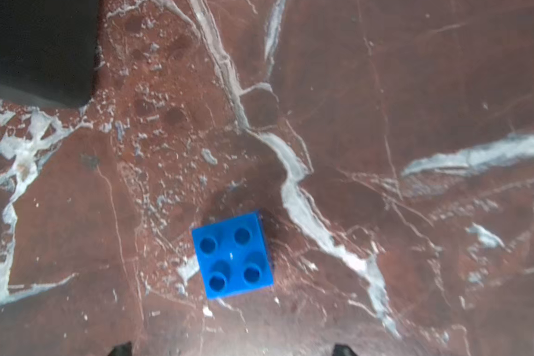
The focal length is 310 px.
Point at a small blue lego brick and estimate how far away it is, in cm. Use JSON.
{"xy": [229, 243], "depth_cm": 14.3}
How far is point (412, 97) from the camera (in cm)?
14.8
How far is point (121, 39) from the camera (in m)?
0.17
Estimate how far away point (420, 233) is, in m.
0.15
